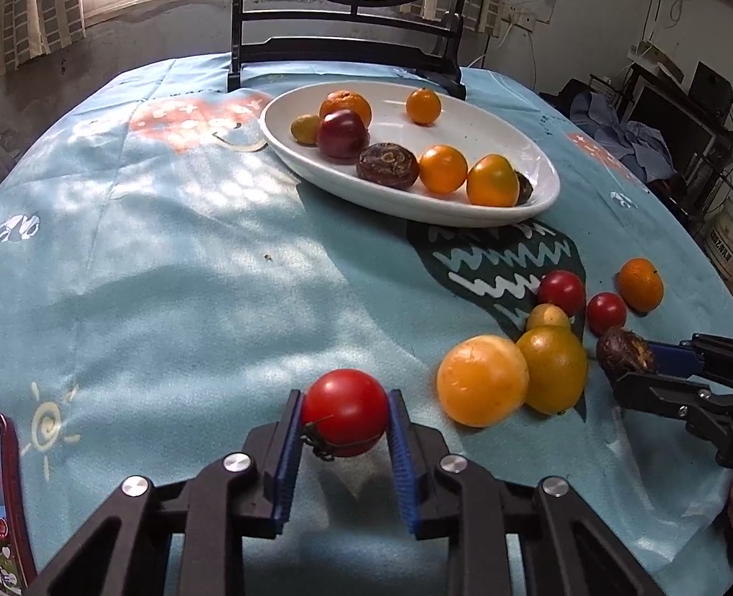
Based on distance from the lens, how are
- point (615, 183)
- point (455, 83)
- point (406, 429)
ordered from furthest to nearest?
1. point (455, 83)
2. point (615, 183)
3. point (406, 429)

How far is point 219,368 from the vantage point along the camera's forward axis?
0.442 feet

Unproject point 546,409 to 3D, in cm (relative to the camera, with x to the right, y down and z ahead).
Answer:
(8.0, 4.8, 13.0)

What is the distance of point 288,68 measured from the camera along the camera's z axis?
0.437 meters

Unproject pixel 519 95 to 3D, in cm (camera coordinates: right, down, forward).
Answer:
(32.1, -41.6, 56.3)

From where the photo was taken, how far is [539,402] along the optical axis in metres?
0.131

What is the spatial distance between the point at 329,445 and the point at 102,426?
0.099 meters

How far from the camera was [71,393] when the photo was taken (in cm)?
10.8

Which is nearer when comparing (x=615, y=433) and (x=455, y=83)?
(x=615, y=433)

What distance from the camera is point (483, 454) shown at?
13.1 cm

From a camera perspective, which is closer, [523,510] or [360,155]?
[523,510]

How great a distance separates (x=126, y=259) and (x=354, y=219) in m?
0.140

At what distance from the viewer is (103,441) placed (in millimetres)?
101

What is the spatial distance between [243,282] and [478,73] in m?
0.759

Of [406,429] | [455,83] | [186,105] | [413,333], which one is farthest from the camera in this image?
[455,83]

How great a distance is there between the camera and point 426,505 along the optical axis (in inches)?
2.67

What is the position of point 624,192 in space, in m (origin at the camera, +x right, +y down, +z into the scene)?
(0.357, -0.148, 0.356)

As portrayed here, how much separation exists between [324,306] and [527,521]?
12.8 cm

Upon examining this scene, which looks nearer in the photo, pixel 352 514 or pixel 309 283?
pixel 352 514

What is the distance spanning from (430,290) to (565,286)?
0.082 meters

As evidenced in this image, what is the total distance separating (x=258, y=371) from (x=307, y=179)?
12.7cm

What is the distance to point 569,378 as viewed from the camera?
0.413ft

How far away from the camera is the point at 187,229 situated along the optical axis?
0.589 ft
